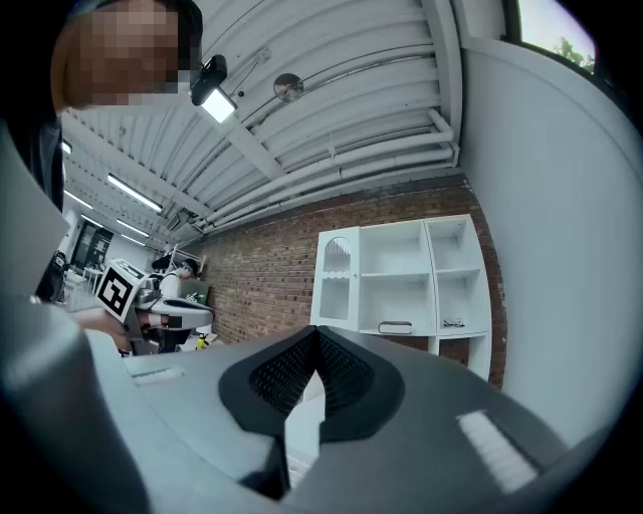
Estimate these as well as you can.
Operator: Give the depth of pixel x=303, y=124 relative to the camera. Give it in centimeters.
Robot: 118.1cm.
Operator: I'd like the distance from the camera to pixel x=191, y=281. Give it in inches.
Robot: 71.4in.
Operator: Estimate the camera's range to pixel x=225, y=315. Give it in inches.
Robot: 68.5in.
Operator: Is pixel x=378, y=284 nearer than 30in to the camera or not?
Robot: No.
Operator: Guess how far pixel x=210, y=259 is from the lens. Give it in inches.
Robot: 96.4in.
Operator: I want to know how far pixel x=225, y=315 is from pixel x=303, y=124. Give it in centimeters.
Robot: 238.9cm.
